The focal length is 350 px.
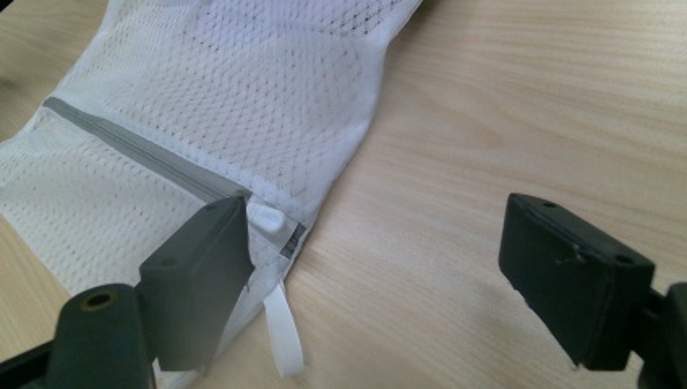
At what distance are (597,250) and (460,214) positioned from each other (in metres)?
0.09

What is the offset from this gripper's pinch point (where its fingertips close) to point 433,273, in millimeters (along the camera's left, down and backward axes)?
(-29, 27, -36)

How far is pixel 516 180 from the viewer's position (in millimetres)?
154

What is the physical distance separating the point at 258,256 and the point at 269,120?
7.7 cm

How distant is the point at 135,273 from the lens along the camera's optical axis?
185mm

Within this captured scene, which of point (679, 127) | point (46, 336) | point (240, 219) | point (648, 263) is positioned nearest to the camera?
point (648, 263)

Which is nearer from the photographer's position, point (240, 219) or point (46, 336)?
point (240, 219)

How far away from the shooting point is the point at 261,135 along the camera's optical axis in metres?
0.19

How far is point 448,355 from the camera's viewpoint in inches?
5.25

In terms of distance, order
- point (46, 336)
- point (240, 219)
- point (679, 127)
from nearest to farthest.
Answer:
point (240, 219) < point (679, 127) < point (46, 336)

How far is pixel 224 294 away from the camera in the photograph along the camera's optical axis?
0.262 ft

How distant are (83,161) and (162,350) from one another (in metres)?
0.22

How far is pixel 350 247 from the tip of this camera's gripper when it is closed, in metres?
0.06

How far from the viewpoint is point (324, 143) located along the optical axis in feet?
0.60

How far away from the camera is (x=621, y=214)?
0.14 meters

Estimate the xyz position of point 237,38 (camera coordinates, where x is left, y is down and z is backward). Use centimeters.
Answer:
(6.9, -10.2, -23.0)

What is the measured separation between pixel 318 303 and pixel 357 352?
2.7 centimetres

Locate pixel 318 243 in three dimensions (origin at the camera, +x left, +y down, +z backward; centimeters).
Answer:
(1.2, 2.4, -17.0)

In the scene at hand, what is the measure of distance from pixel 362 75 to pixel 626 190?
0.13 meters

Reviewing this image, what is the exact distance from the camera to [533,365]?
124 mm

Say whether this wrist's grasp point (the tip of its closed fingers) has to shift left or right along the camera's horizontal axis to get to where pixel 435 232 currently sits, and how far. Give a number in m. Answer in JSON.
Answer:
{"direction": "right", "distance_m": 0.032}

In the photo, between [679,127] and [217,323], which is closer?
[217,323]

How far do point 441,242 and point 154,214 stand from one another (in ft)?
0.50

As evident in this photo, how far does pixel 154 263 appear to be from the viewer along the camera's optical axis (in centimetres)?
6.6

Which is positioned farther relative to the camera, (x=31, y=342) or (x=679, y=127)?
(x=31, y=342)

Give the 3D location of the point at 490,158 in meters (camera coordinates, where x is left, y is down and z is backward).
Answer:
(-0.068, -0.017, -0.162)

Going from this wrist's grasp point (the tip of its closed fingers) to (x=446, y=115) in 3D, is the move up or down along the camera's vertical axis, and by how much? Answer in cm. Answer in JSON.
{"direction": "up", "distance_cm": 4.6}
